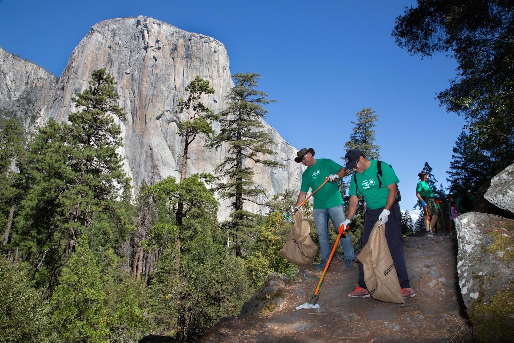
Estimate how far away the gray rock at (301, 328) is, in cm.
390.2
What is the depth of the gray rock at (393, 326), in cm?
368.7
